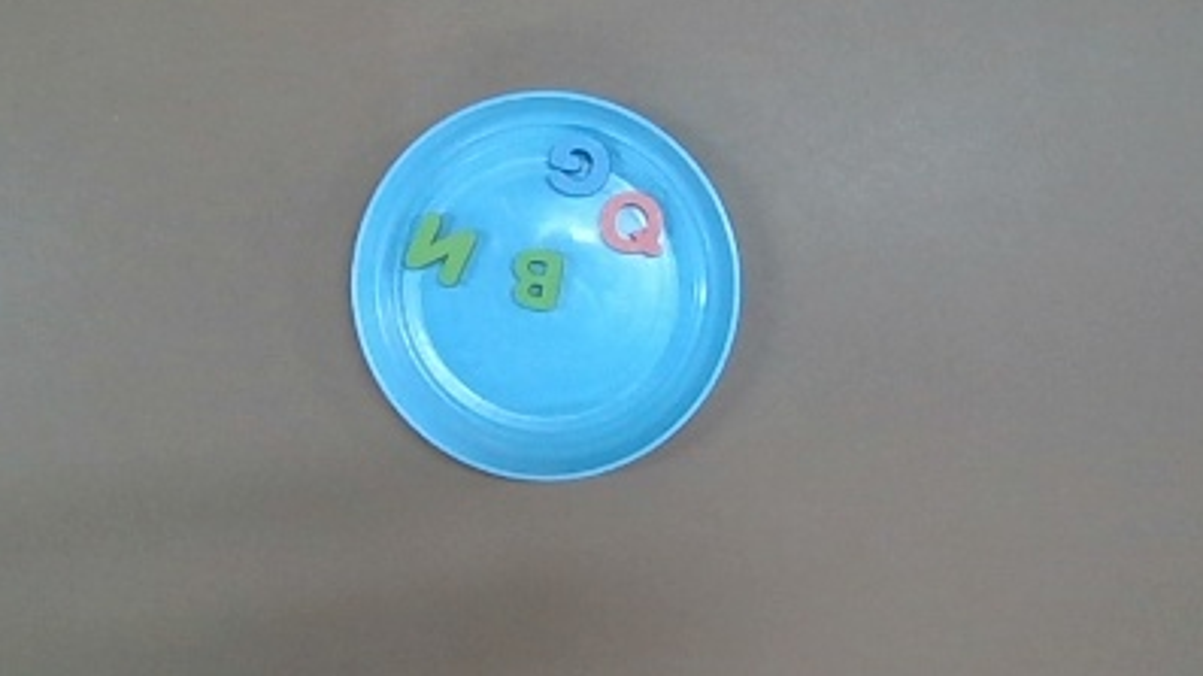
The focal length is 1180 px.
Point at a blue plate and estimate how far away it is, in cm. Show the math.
Pixel: (546, 259)
Edge pixels: (545, 92), (545, 480)
Size in pixels = 480 − 92 = 388 px
Actual size ≈ 19.9 cm
Distance = focal length × actual size ÷ size in pixels = 1180 × 19.9 ÷ 388 = 60.5 cm
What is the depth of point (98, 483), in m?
0.628
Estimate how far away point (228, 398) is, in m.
0.625
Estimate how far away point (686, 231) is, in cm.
61.0
